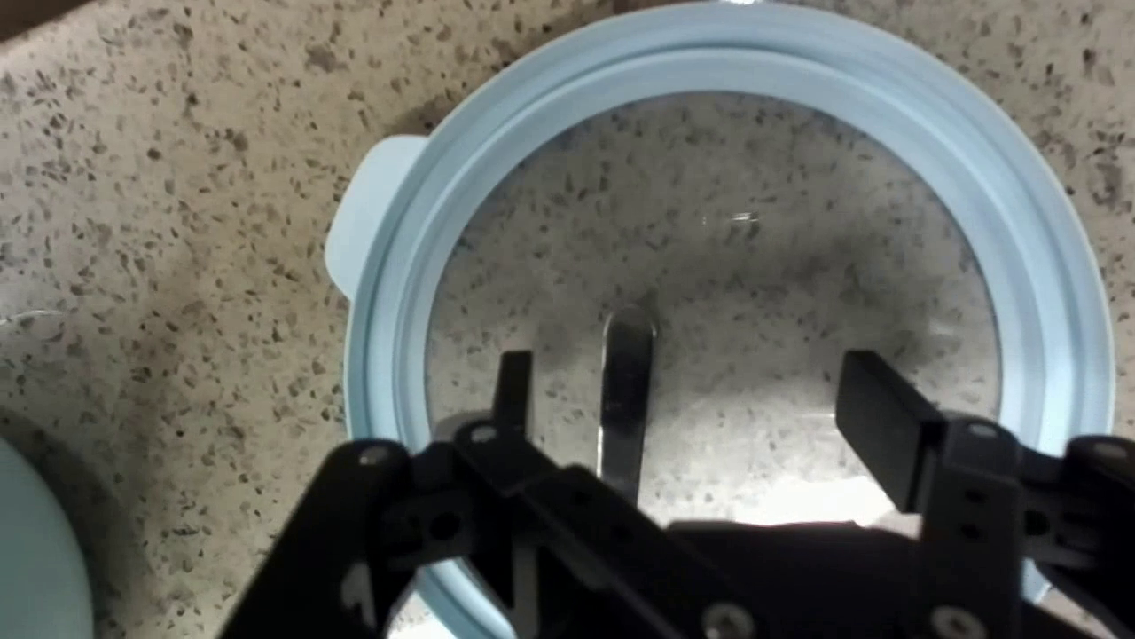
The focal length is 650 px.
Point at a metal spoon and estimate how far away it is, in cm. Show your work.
Pixel: (626, 400)
Opposite edges: (600, 403), (647, 406)
Span in the image = sqrt((647 - 600)^2 + (406 - 403)^2) = 47 px
Actual span ≈ 1.3 cm
Distance = focal length * actual span / span in the image = 650 * 1.3 / 47 = 18.0 cm
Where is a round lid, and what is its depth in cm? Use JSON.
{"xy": [389, 351], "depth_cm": 17.6}
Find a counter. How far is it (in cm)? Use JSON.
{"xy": [195, 221], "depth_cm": 18.7}
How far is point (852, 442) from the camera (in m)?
0.16
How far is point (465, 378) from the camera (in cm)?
18.3
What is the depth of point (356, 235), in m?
0.17
